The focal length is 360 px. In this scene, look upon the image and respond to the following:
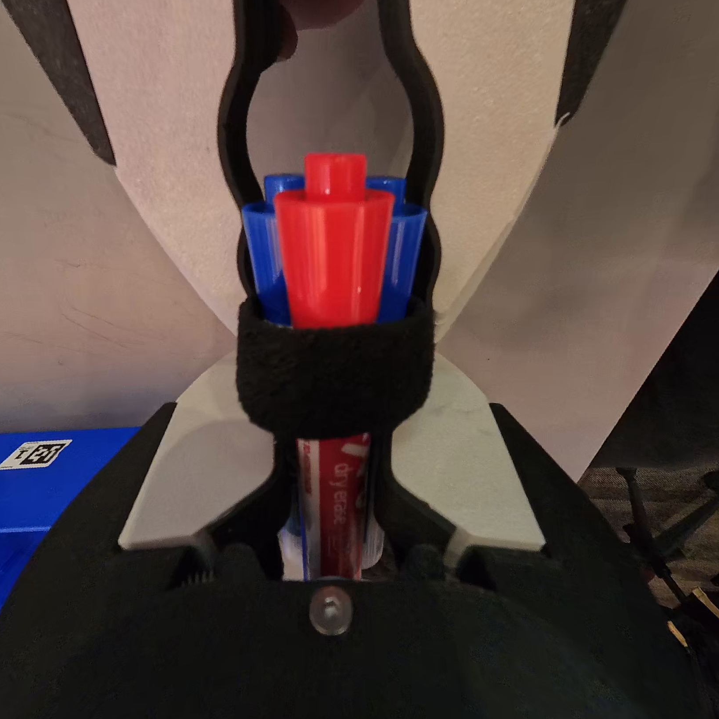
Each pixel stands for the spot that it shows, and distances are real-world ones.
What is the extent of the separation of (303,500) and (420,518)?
0.099 feet

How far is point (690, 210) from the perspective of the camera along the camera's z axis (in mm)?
227

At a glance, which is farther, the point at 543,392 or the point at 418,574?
the point at 543,392

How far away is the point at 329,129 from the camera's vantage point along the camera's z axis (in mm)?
191

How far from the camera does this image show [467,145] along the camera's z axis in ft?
0.226

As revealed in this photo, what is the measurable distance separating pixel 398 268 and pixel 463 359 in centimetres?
22.0

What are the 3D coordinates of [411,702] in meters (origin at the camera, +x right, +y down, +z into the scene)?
(0.006, 0.041, 0.042)

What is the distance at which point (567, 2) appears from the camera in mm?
58

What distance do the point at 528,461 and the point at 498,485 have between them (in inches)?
0.41

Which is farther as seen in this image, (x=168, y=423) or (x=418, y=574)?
(x=168, y=423)

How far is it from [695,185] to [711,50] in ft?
0.209

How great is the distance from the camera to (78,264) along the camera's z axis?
217 millimetres

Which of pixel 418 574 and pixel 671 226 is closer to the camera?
pixel 418 574

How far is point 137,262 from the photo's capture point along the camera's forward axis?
0.718 ft

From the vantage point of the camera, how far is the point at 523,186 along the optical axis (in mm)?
74

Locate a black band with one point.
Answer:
(334, 365)

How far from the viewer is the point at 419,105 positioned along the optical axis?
7.2 centimetres

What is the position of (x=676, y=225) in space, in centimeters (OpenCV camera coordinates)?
(19.0, -8.1, 23.1)
